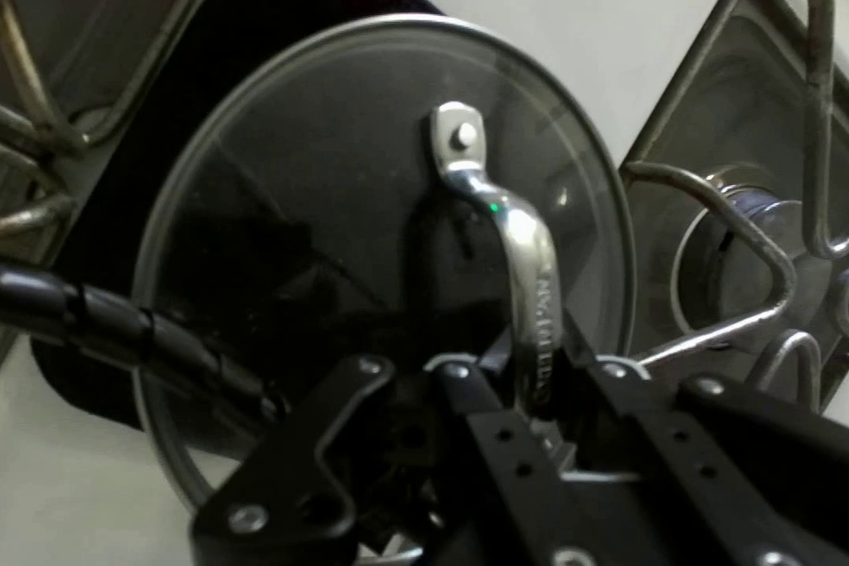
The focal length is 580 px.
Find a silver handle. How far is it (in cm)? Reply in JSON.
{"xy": [455, 134], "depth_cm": 15.2}
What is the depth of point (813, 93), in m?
0.241
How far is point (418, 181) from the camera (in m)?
0.160
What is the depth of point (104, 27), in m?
0.178
